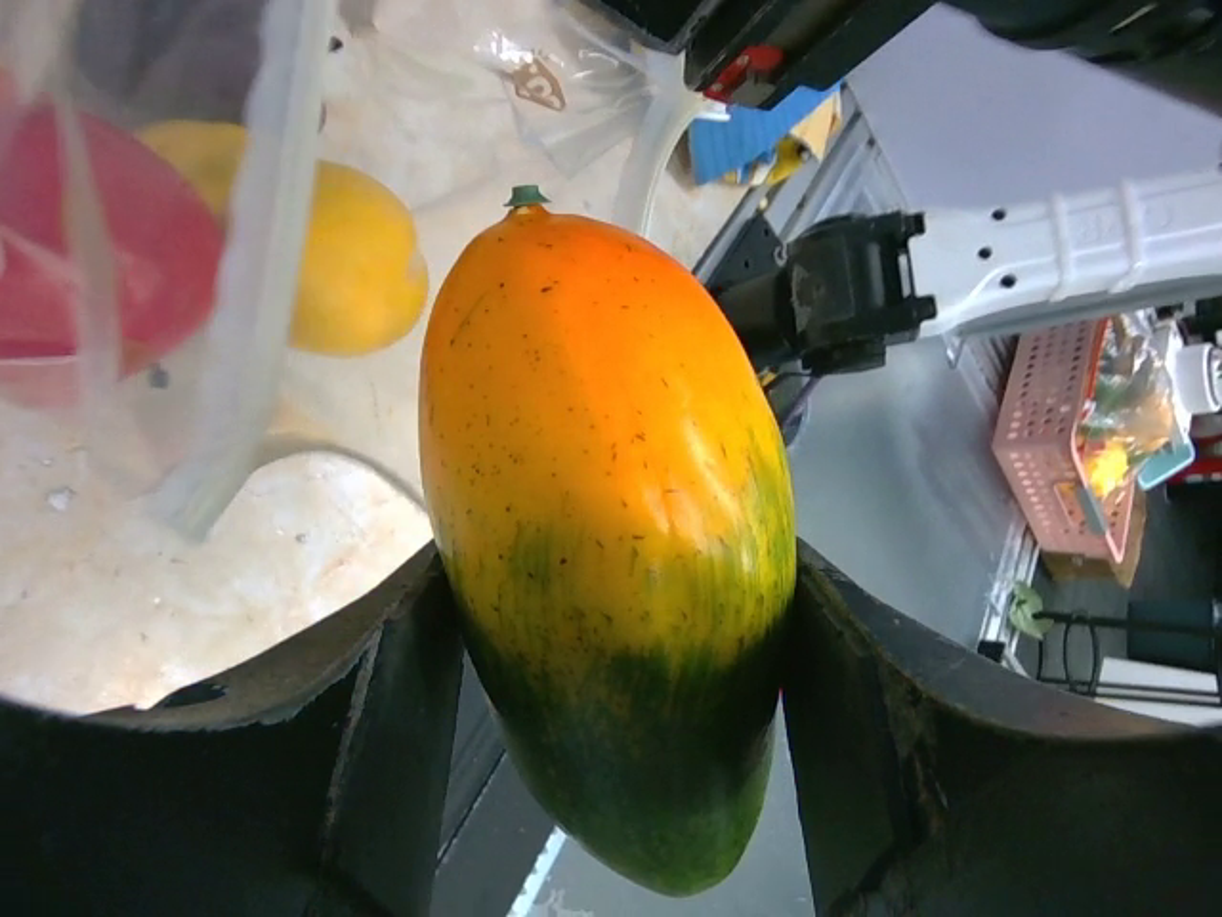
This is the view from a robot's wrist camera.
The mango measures 5.2cm across.
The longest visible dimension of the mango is 12.0cm.
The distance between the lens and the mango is 9.6cm.
